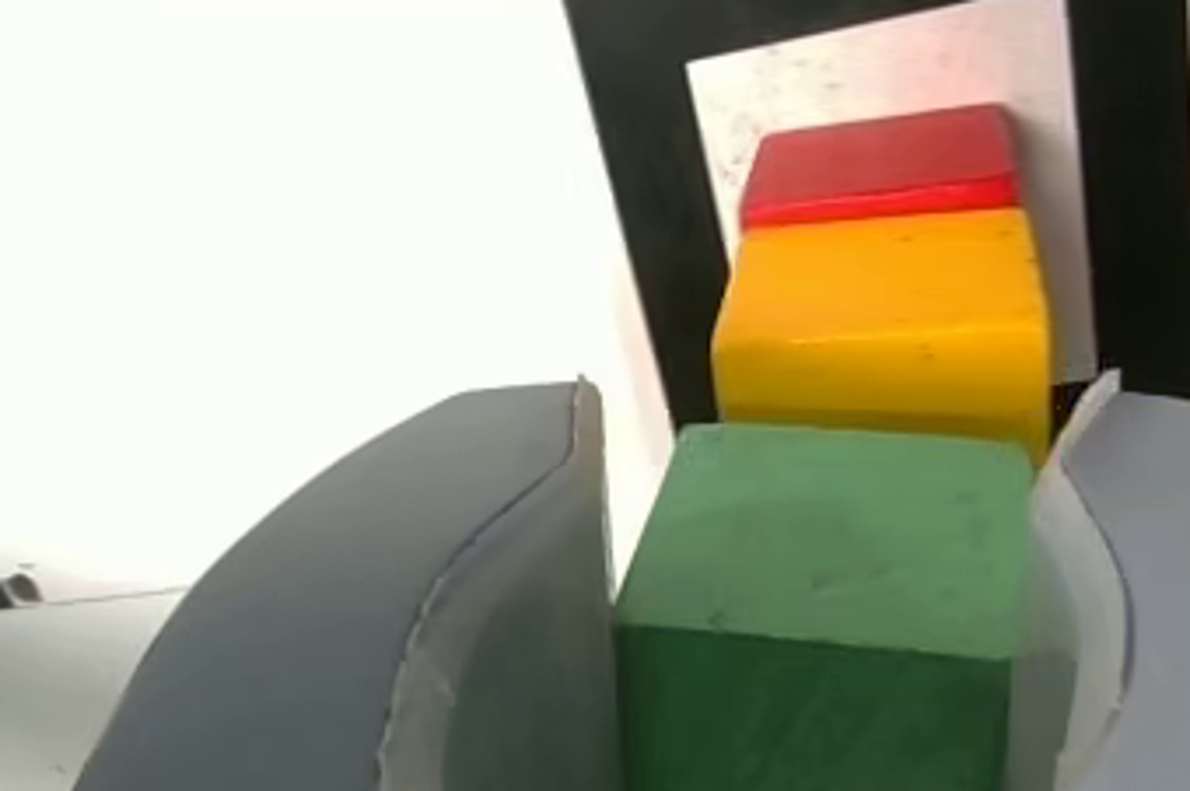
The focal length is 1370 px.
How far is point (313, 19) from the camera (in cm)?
23.8
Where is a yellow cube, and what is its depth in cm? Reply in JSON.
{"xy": [873, 320], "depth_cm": 16.9}
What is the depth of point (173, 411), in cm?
28.8
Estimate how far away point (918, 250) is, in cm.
18.5
